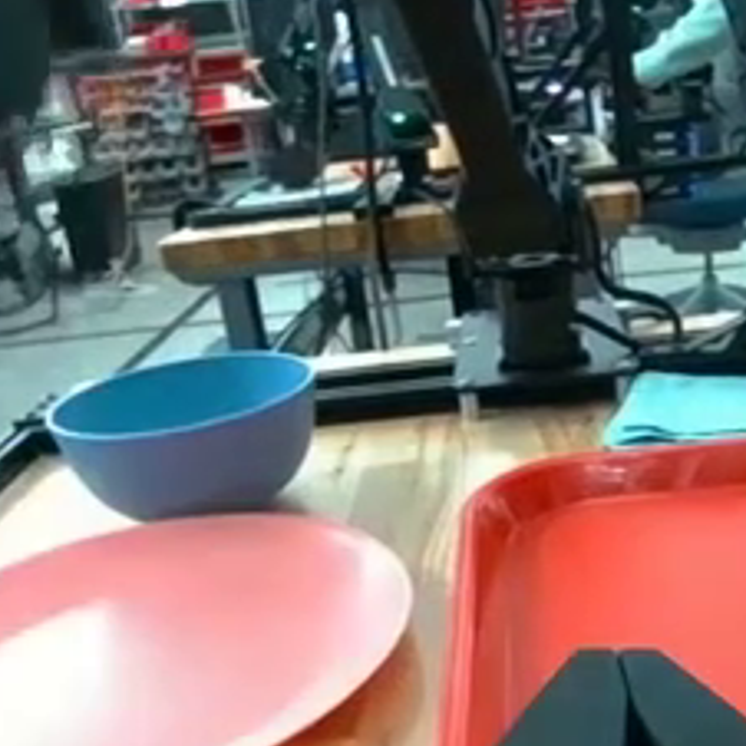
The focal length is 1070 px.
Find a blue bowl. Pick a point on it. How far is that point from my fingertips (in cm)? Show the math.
Where the fingertips would meet: pixel (631, 707), depth ≈ 11.0 cm
Blue bowl: pixel (183, 434), depth ≈ 55.0 cm
Forward = object depth − fingertip depth = 55.0 − 11.0 = 44.0 cm
Right of the fingertips ≈ -19.0 cm
Down from the fingertips ≈ -6.3 cm
Total distance = √(forward² + right² + down²) = √(44.0² + (-19.0)² + (-6.3)²) = 48.3 cm
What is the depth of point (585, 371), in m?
0.76
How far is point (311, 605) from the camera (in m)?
0.52
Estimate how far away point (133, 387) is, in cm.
65.8
